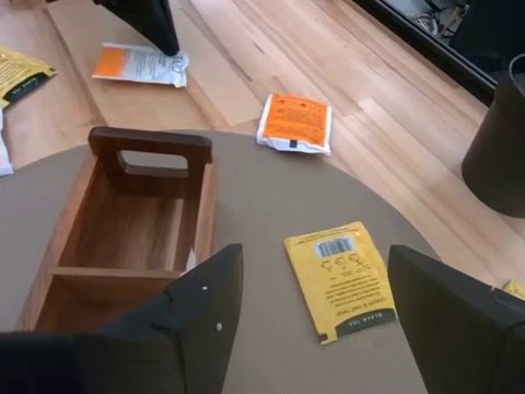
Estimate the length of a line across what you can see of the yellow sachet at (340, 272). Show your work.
Physical size ≈ 7.2 cm
Endpoints: (326, 230), (360, 329)
Size in pixels = √((360 - 326)² + (329 - 230)²) = 105 px
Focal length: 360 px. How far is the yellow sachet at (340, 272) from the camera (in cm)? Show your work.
Depth = focal length · physical size / size in pixels = 360 · 7.2 / 105 = 24.7 cm
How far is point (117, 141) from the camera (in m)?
0.20
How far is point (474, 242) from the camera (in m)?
0.29
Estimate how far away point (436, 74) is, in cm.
43.7
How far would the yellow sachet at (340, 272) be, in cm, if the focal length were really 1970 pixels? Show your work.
Depth = focal length · physical size / size in pixels = 1970 · 7.2 / 105 = 135.1 cm
